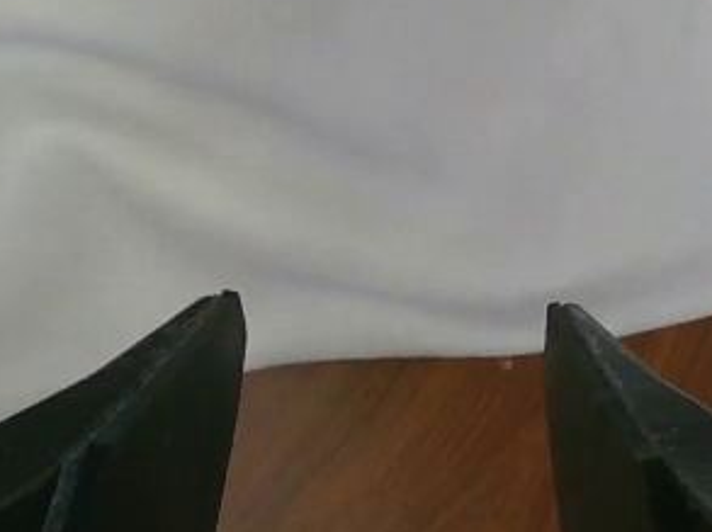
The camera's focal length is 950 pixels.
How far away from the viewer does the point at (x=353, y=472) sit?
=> 13.1 in.
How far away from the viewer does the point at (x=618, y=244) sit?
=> 15.6 in.
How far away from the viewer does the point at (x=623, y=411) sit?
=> 3.8 in.
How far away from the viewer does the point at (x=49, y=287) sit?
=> 11.4 in.
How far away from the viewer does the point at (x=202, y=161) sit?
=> 12.3 in.
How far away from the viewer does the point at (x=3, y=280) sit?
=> 11.2 in.
